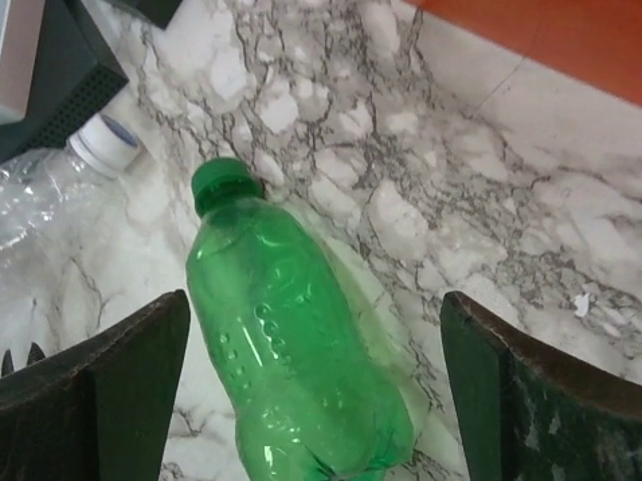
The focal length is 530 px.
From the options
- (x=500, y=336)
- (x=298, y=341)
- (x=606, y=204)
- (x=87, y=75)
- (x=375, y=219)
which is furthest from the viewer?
(x=87, y=75)

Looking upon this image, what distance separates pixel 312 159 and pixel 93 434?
0.191m

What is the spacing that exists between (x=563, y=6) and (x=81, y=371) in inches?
7.21

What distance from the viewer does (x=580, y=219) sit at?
0.685 ft

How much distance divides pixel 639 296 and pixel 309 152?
6.27 inches

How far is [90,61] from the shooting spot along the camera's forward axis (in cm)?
30.7

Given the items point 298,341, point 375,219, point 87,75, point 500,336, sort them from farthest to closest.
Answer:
point 87,75
point 375,219
point 298,341
point 500,336

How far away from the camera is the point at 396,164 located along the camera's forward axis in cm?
24.6

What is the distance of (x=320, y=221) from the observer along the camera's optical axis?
0.256 metres

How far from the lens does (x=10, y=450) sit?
0.071m

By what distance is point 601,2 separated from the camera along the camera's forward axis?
0.162m

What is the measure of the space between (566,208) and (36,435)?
20.0 centimetres

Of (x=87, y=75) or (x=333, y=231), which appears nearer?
(x=333, y=231)

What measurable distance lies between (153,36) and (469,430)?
0.303 meters

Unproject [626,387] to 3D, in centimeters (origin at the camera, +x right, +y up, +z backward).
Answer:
(4.6, -2.2, -7.8)

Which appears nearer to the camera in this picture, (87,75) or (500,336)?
(500,336)

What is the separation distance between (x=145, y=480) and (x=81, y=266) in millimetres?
226

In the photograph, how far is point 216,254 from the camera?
0.216 metres

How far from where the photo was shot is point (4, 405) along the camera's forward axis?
76 millimetres

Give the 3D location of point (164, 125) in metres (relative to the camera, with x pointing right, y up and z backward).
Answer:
(-0.092, 0.067, -0.310)

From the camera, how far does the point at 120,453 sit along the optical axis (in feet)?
0.343

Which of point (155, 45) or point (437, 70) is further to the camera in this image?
point (155, 45)

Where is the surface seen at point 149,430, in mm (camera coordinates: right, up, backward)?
(-39, -43, -120)
